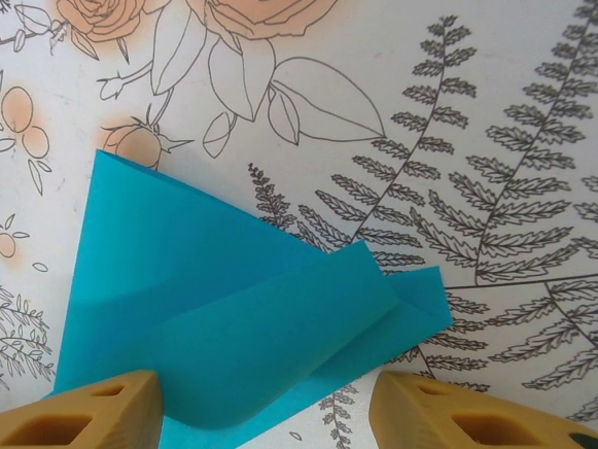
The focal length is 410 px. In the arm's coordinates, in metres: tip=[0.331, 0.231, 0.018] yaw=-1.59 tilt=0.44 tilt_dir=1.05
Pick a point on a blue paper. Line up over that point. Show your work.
Blue paper: pixel (253, 324)
Going straight down, the gripper lands at: (272, 390)
Offset right in the picture ≈ -0.001 m
Offset up in the picture ≈ 0.018 m
Picture right, in the arm's axes = (cos(yaw), sin(yaw)) = (cos(-1.59), sin(-1.59)) = (-0.019, -1.000)
Picture up, in the arm's axes = (-sin(yaw), cos(yaw)) = (1.000, -0.019)
Move = offset right × picture right + offset up × picture up = -0.001 × (-0.019, -1.000) + 0.018 × (1.000, -0.019) = (0.018, 0.001) m
Target = tip + move = (0.331, 0.231) + (0.018, 0.001) = (0.349, 0.232) m
Distance to move = √(0.018² + 0.001²) = 0.018 m
Lined up already (within 0.02 m)? 0.018 < 0.02, so yes
